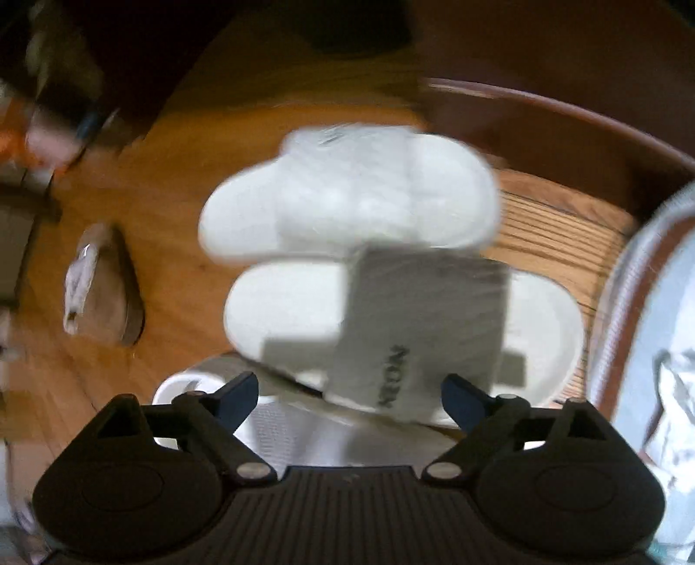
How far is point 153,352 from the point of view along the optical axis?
36.4 cm

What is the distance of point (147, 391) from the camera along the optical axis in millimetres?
355

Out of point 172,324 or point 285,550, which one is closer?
point 285,550

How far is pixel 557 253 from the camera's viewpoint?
22.1 cm

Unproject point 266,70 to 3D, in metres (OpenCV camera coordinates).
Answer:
(-0.133, -0.376, 0.419)

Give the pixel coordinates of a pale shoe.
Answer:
(547, 326)

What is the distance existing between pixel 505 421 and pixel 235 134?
46.9cm

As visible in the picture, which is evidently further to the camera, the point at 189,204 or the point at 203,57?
the point at 203,57

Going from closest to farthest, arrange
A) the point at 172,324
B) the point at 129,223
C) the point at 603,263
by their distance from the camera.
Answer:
1. the point at 603,263
2. the point at 172,324
3. the point at 129,223

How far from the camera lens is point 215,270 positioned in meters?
0.348

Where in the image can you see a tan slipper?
(102, 283)

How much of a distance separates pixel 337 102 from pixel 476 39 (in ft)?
0.817

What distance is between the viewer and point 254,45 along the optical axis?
464 mm

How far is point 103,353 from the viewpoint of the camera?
42.3cm

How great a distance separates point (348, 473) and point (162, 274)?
42.5 cm

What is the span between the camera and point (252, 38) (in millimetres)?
477

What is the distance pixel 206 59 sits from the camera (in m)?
0.509

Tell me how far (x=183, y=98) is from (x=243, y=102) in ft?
0.727

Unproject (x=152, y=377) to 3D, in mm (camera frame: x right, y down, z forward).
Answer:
(-254, 101, 355)
